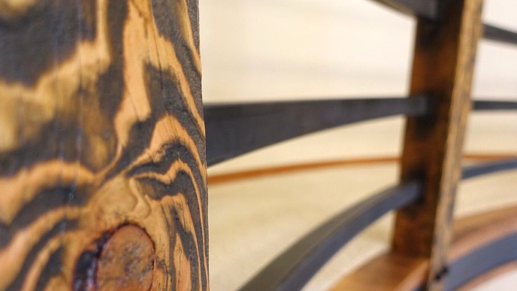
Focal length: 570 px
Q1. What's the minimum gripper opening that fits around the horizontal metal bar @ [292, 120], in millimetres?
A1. 33 mm, roughly.

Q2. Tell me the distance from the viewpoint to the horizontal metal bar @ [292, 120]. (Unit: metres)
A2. The camera is 0.563 m from the horizontal metal bar @ [292, 120].

